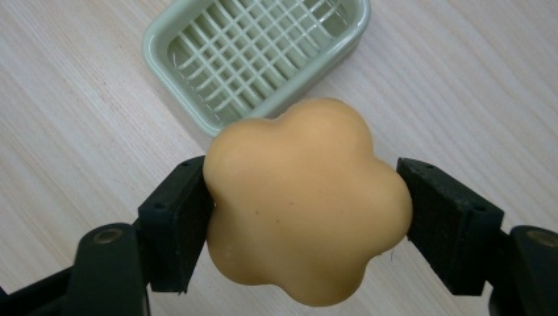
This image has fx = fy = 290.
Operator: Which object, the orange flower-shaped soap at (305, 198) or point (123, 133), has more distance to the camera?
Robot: point (123, 133)
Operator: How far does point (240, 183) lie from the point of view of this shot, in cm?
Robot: ~8 centimetres
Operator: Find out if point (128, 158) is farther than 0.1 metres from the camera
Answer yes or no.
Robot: yes
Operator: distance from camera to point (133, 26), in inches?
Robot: ~8 inches
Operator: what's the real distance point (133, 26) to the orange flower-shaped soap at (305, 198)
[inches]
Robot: ~8 inches
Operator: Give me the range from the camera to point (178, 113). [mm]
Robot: ~197 millimetres
